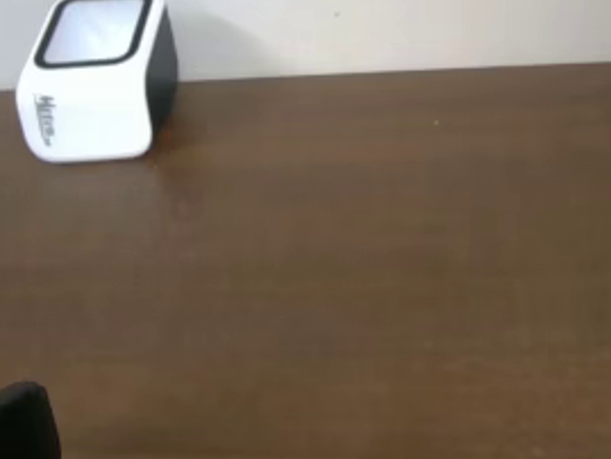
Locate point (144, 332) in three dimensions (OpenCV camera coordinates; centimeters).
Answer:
(-7.7, 5.0, 38.5)

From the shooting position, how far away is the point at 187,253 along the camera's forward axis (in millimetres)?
438

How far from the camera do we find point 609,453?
0.282 meters

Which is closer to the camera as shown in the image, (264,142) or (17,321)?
(17,321)

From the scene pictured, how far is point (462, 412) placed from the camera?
310 millimetres

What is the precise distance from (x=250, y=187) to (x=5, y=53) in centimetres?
31.1

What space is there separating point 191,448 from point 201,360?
5.1 cm

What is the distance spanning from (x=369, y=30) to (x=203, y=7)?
13.8 cm

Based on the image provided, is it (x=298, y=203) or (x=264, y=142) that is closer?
(x=298, y=203)

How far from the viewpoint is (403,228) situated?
16.74 inches

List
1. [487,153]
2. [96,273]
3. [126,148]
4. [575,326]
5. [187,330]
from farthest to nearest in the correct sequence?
[126,148] > [487,153] > [96,273] > [187,330] > [575,326]

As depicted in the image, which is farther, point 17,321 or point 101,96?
point 101,96

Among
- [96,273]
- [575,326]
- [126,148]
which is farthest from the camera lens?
[126,148]

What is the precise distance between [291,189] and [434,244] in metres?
0.112

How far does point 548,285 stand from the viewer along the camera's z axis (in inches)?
14.42

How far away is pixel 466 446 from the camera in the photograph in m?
0.296

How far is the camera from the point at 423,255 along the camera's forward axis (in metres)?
0.402

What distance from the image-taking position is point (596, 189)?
1.408 ft

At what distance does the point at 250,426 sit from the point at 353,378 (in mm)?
48

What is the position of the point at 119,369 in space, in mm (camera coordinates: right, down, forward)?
(-84, 64, 367)

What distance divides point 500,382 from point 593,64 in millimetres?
363

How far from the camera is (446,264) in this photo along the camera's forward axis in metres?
0.393

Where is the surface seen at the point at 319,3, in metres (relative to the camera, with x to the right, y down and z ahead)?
(0.012, -0.186, 0.599)
